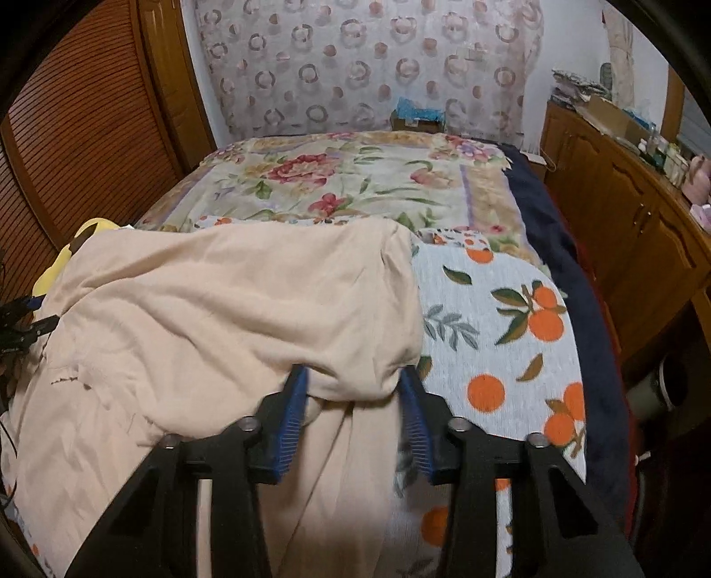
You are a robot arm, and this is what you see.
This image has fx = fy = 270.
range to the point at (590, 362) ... 17.4 inches
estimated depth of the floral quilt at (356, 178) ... 33.9 inches
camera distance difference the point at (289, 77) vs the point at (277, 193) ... 24.2 inches
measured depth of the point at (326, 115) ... 65.4 inches
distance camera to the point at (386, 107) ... 61.0 inches
